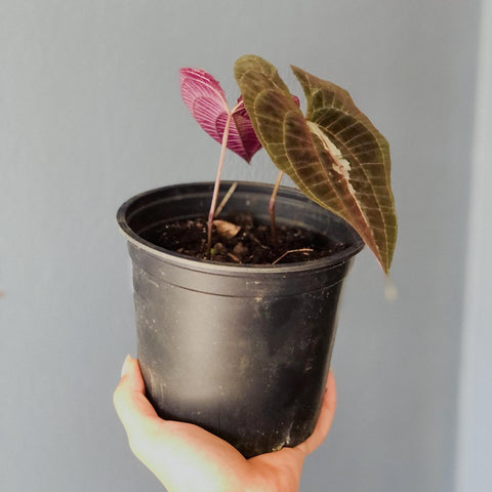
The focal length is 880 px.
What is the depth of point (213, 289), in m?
0.455
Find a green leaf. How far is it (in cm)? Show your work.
Location: (325, 150)
Opposite edges: (245, 55), (395, 242)
Apparent span = √((395 - 245)² + (242 - 55)²) = 240 px
Real span ≈ 11.5 cm
Depth = focal length × real span / apparent span = 880 × 11.5 / 240 = 42.2 cm
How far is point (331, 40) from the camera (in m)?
0.664
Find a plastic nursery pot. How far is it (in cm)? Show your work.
Location: (235, 320)
Opposite edges: (194, 185), (274, 449)
Apparent span = √((274 - 194)² + (449 - 185)²) = 276 px
Real span ≈ 15.1 cm
Depth = focal length × real span / apparent span = 880 × 15.1 / 276 = 48.1 cm
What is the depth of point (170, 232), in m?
0.548
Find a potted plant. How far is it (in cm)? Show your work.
Location: (213, 268)
Opposite edges: (210, 427), (309, 74)
Apparent span = √((309 - 210)² + (427 - 74)²) = 367 px
Real span ≈ 19.9 cm
Depth = focal length × real span / apparent span = 880 × 19.9 / 367 = 47.7 cm
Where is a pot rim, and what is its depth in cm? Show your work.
Location: (233, 267)
Opposite edges: (118, 223), (358, 252)
Apparent span = √((358 - 118)² + (252 - 223)²) = 242 px
Real span ≈ 12.4 cm
Depth = focal length × real span / apparent span = 880 × 12.4 / 242 = 45.1 cm
